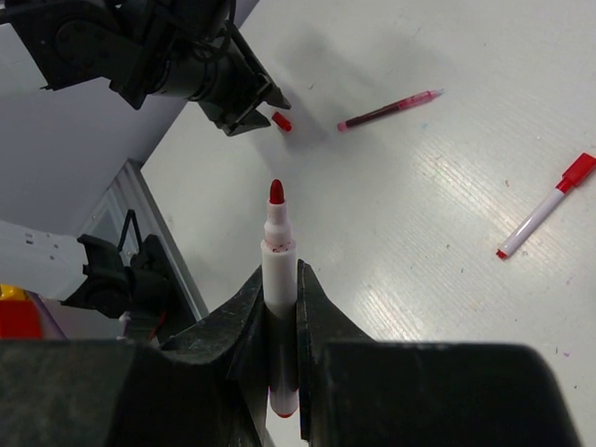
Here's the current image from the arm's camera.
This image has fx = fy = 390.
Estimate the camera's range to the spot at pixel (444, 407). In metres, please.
Depth: 0.030 m.
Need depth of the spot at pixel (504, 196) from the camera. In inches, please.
It's 13.6 in away.
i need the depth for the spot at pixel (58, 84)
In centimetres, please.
About 29.7 cm.
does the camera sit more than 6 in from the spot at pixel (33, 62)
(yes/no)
yes
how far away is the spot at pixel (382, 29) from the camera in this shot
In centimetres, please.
The depth is 46.7 cm.
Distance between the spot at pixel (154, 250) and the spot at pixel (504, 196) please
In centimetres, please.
Estimated: 49.6 cm.
